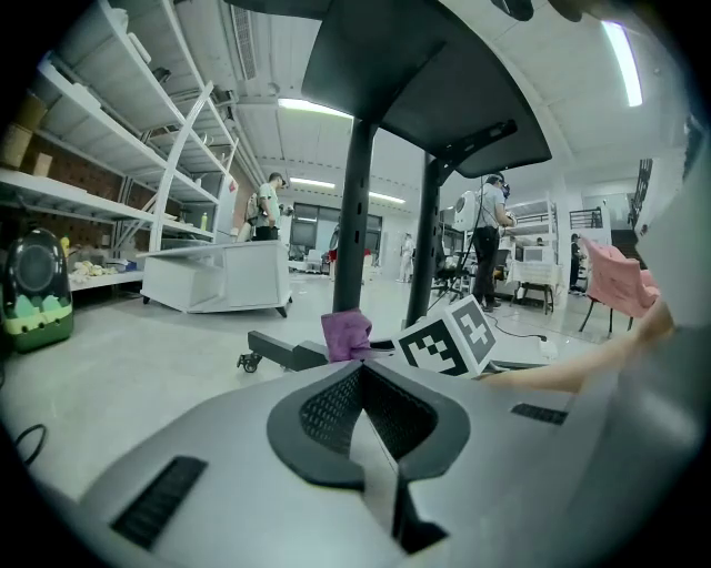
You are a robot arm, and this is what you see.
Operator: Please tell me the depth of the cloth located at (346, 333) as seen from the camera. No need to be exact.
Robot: Roughly 0.27 meters from the viewpoint.
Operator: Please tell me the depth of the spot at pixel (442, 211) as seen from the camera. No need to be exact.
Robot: Roughly 5.32 meters from the viewpoint.
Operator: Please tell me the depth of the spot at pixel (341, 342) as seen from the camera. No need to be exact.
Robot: Roughly 0.26 meters from the viewpoint.
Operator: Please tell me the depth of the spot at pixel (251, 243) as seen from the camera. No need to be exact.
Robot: Roughly 0.79 meters from the viewpoint.
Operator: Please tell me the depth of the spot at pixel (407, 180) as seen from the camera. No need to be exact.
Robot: Roughly 4.07 meters from the viewpoint.
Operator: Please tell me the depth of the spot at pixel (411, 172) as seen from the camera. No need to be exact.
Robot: Roughly 3.70 meters from the viewpoint.
